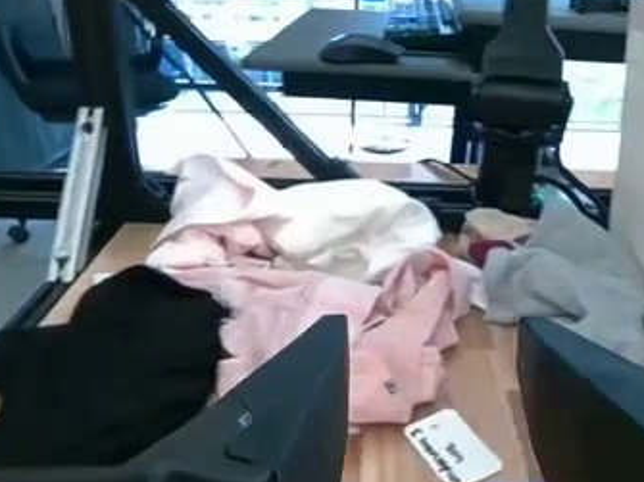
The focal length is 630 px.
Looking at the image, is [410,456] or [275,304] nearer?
[410,456]

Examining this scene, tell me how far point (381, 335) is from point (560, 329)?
0.988ft

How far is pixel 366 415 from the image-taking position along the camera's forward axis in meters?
0.35

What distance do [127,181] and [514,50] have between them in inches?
14.28

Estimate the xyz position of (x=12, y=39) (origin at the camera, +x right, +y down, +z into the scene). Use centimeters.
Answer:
(-107.0, -70.4, 227.1)

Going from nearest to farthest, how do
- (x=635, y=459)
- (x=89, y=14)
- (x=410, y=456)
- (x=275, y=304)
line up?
(x=635, y=459)
(x=410, y=456)
(x=275, y=304)
(x=89, y=14)

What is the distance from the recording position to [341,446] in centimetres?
9.6

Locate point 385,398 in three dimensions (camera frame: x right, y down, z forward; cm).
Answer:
(3.7, 8.9, 35.2)

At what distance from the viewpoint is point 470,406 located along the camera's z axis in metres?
0.37

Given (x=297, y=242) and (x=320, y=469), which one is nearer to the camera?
(x=320, y=469)

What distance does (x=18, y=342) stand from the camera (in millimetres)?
400

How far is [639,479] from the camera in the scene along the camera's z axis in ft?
0.21

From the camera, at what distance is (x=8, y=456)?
1.052ft

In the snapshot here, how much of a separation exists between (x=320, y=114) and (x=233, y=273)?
1.878 ft

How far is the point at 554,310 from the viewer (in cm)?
41.4

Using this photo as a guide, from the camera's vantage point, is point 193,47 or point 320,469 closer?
point 320,469

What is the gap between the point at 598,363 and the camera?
0.266ft

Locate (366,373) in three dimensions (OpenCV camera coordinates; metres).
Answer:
(0.026, 0.076, 0.358)

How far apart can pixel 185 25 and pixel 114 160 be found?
139 mm

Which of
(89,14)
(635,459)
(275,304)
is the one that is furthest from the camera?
(89,14)

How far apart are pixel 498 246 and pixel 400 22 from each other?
69.7cm

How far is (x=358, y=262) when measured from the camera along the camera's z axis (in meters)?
0.48

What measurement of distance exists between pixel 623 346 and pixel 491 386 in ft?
0.28
